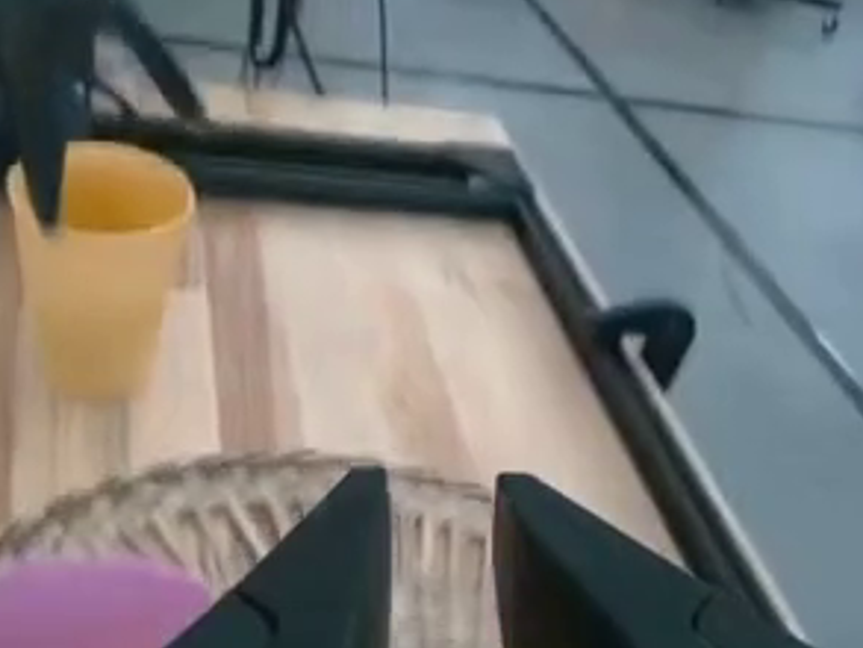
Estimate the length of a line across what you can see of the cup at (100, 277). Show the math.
Real span ~ 12.2 cm
Edge pixels: (100, 142), (100, 399)
Apparent span = 399 - 142 = 257 px
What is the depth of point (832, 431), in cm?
210.4
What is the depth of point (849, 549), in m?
1.82
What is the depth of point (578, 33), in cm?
367.8
